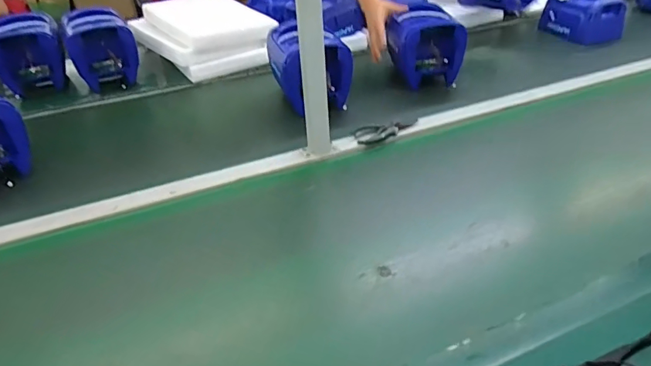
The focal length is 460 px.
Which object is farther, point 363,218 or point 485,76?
point 485,76

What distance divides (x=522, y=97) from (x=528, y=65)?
1.767 ft

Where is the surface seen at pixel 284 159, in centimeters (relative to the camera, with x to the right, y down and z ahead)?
(-8.8, -5.0, 100.0)

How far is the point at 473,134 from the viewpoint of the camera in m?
1.096

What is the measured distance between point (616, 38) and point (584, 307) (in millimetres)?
1364

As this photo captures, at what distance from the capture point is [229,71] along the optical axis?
57.24 inches

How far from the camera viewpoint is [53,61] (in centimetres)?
133.2

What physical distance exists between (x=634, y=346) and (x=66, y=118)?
4.397ft

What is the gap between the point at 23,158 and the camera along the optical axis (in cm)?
96.1

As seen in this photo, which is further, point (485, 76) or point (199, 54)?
point (485, 76)

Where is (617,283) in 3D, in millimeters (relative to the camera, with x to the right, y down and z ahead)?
(406, 140, 646)

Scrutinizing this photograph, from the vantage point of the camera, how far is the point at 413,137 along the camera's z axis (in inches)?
41.76

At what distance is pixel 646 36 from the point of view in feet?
6.302

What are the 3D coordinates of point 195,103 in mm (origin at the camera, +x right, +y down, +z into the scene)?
(-369, -226, 1319)

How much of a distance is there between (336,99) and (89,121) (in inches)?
27.16

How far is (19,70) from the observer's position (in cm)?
132.2

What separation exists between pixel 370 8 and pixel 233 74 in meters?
0.456

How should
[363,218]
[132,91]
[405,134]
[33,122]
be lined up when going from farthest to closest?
[132,91], [33,122], [405,134], [363,218]

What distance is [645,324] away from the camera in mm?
588

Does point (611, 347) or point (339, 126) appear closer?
point (611, 347)

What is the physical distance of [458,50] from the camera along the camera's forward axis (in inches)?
49.03

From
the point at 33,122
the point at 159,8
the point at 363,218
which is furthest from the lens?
the point at 159,8

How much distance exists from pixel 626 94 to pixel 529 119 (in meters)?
0.307
